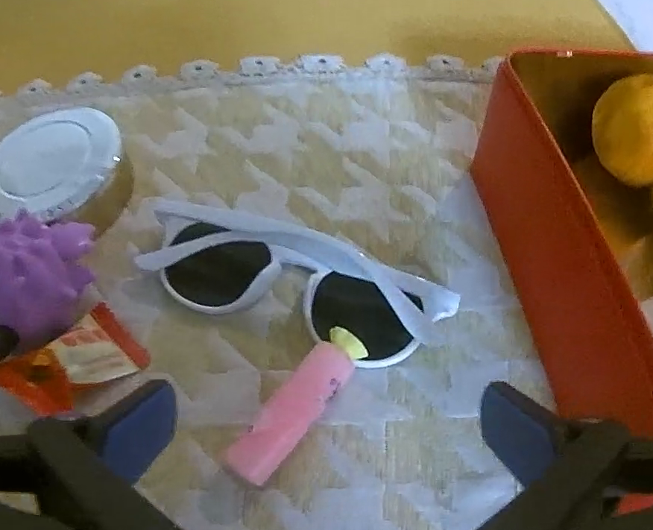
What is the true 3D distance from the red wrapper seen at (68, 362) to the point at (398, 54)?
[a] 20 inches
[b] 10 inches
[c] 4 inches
b
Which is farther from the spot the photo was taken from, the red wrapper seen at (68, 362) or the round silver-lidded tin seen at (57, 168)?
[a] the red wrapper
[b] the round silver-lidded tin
b
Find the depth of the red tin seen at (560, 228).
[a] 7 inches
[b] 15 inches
a
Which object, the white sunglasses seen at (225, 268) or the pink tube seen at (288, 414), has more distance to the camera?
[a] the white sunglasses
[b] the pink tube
a
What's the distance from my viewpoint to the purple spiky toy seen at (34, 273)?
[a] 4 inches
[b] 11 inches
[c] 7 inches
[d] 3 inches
c
